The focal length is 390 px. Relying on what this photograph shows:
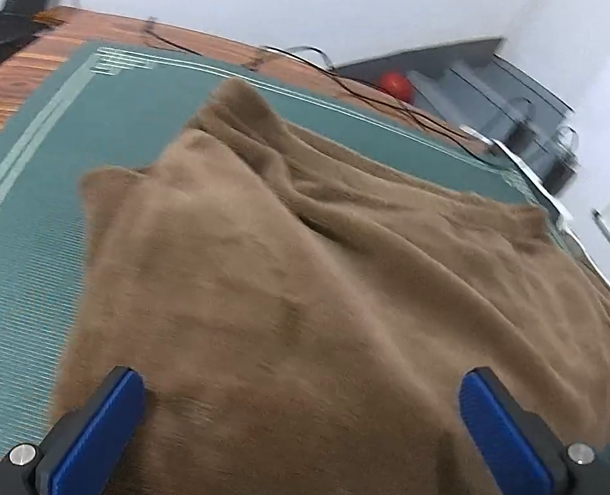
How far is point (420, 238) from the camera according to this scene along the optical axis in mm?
255

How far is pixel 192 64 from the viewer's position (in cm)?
45.0

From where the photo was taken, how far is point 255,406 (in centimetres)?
12.4

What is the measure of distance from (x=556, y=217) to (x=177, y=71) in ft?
2.176

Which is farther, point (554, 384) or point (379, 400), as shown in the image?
point (554, 384)

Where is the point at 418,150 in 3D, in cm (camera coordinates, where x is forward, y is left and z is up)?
(52.8, -16.0, 13.7)

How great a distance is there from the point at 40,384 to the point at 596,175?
1843 mm

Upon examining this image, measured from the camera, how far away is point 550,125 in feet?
5.231

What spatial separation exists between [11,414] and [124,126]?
0.828ft

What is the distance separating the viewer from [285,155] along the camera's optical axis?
276 millimetres

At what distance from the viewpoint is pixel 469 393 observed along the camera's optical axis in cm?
10.5

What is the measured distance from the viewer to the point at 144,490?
0.329 feet

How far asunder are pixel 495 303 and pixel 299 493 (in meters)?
0.180

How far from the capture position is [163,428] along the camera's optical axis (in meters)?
0.111

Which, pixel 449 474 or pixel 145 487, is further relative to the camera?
pixel 449 474

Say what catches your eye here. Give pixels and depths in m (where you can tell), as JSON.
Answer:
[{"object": "cables", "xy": [360, 92]}, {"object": "brown fleece garment", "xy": [309, 283], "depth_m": 0.163}]

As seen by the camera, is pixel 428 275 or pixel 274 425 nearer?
pixel 274 425

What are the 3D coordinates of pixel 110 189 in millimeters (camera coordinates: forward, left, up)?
(192, 105, 32)
